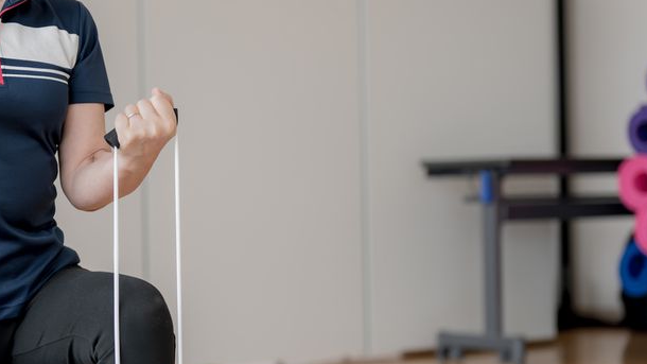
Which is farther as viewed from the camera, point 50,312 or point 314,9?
point 314,9

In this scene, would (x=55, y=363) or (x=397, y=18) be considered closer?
(x=55, y=363)

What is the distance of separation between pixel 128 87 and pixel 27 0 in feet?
9.59

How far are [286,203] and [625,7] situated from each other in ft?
7.32

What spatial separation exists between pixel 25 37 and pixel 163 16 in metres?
3.07

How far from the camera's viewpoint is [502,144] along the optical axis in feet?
20.7

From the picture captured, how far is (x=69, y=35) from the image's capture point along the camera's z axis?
224 cm

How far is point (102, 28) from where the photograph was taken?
16.5 feet

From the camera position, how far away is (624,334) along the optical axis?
21.8ft

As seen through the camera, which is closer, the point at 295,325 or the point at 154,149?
the point at 154,149

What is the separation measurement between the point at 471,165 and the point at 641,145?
2.13ft

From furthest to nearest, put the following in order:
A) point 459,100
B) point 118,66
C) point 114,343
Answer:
point 459,100, point 118,66, point 114,343

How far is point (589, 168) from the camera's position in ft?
19.3

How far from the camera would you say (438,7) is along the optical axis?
6.07 m

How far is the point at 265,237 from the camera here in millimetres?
5502

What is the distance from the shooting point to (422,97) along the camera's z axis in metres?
6.01

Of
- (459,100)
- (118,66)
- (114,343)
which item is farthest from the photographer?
(459,100)

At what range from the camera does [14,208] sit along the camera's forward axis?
2.11 meters

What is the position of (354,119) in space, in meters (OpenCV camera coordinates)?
(0.12, -0.25, 5.79)

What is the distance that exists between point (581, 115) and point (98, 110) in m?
5.11

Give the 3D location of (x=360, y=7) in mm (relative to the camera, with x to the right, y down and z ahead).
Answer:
(144, -689, 5816)

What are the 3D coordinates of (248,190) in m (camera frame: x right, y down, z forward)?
(-0.28, 0.03, 5.45)

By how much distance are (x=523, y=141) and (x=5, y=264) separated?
4.48 meters
